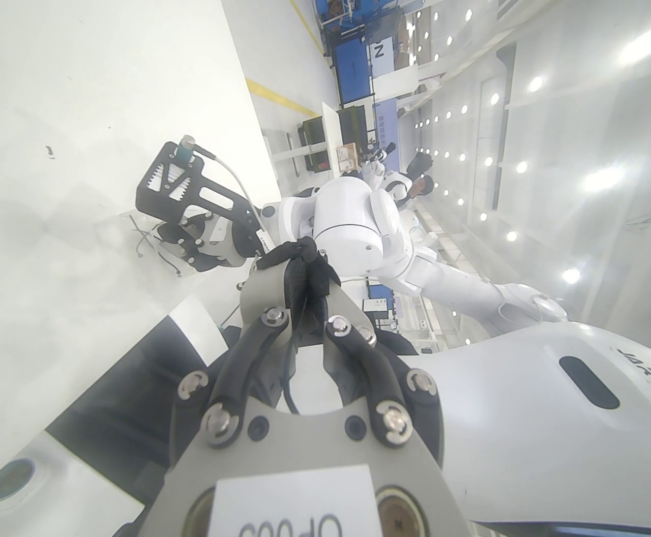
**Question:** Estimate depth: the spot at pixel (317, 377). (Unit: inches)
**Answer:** ~15.4 inches

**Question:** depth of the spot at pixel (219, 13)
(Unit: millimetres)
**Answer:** ~510 millimetres

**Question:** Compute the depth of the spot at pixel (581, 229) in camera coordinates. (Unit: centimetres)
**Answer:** ~341.5 centimetres

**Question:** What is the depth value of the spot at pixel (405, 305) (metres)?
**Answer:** ~6.083 metres

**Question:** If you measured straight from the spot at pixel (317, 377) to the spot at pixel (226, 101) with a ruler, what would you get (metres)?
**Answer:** ~0.601 metres

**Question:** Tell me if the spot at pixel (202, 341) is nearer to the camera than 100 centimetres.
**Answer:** Yes

